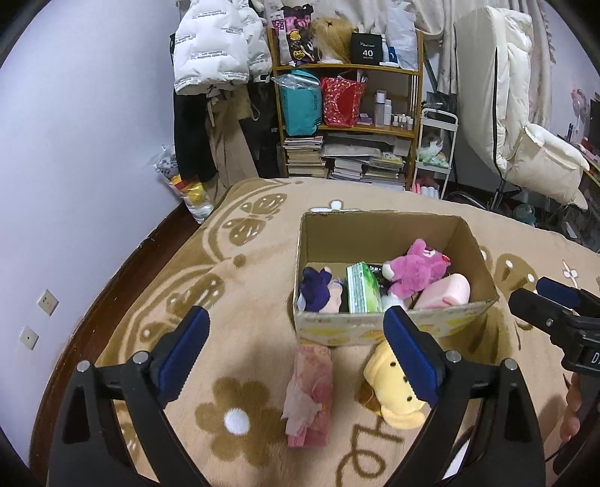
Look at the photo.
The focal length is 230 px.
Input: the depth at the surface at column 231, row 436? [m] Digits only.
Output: 0.194
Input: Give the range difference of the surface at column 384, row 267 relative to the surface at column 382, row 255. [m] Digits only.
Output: -0.064
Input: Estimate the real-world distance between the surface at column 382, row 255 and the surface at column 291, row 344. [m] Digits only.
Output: 0.193
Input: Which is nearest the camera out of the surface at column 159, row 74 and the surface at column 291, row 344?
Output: surface at column 291, row 344
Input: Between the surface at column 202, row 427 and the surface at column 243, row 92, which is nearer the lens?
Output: surface at column 202, row 427
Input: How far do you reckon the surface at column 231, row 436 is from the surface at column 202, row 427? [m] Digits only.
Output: 0.038
